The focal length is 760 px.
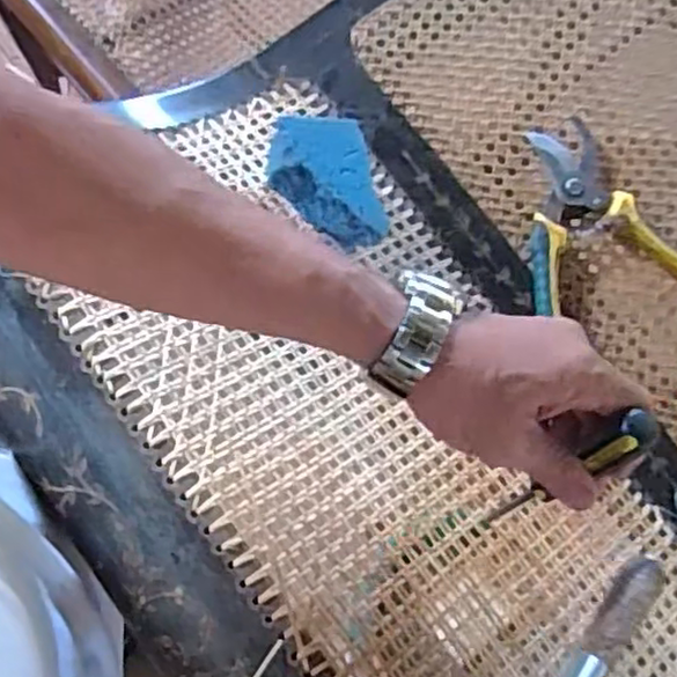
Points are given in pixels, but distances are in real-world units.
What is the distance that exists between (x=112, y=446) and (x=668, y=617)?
399 mm

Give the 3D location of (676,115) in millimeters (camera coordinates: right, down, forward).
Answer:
(257, -161, 672)

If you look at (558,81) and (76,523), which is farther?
(558,81)

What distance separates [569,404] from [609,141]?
340 mm

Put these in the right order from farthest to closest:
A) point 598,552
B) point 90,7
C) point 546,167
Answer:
point 90,7
point 546,167
point 598,552

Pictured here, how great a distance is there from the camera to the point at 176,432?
1.468 feet

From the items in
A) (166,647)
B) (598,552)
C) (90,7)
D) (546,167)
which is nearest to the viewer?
(166,647)

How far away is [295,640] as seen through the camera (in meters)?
0.41

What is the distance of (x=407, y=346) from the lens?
37.0 cm

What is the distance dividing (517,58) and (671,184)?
0.518 ft

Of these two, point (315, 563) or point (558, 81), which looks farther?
point (558, 81)

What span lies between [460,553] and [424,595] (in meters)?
0.04

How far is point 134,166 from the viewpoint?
344 mm

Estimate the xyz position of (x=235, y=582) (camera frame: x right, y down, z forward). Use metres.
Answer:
(-0.061, 0.144, 0.417)

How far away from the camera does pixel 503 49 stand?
0.69 metres

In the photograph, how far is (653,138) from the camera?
665 mm

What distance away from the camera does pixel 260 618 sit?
0.41 metres

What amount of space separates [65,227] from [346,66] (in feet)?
1.30

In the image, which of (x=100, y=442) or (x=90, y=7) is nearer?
(x=100, y=442)

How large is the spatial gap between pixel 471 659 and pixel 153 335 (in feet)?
0.93

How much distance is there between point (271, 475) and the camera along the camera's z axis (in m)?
0.46

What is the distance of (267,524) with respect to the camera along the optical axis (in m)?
0.44

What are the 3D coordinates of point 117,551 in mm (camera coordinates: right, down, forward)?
(-134, 130, 428)
